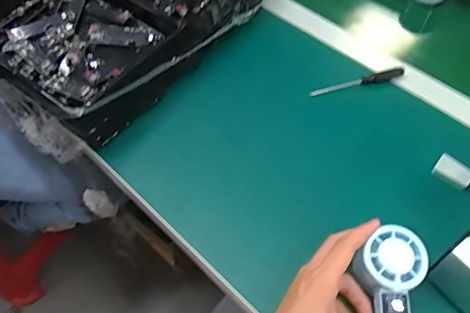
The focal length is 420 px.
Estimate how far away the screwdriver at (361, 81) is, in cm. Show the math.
Opposite edges: (310, 92), (404, 72)
Physical span across the line of sight ≈ 13.2 cm
Span in the image = sqrt((404 - 310)^2 + (92 - 72)^2) = 96 px
Depth = focal length * physical span / span in the image = 420 * 13.2 / 96 = 57.8 cm
